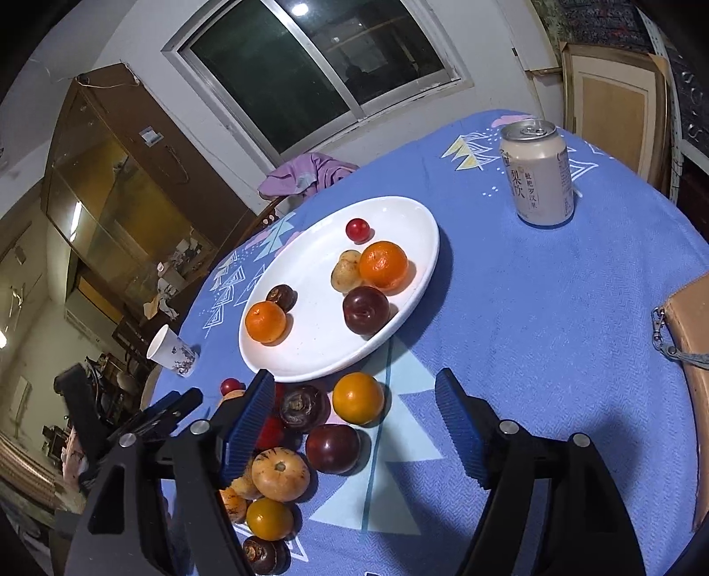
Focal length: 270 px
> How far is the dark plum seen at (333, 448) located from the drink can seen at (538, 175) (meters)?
0.258 m
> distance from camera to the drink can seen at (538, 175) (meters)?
That's 0.170 m.
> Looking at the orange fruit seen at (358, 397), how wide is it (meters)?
My estimate is 0.038 m.
